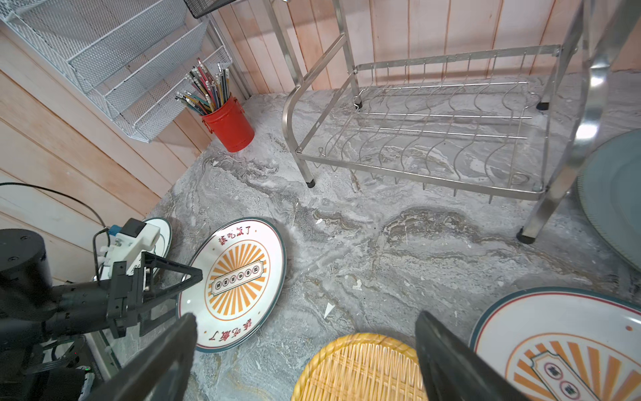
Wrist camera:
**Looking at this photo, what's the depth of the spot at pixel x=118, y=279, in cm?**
27.2 cm.

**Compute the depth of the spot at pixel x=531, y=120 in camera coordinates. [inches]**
13.6 in.

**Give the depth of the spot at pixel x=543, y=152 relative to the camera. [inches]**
12.3 in.

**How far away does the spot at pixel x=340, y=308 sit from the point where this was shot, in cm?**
29.2 cm.

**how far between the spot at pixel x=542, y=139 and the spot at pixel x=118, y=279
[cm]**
59.4 cm.

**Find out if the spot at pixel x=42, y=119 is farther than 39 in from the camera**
No.

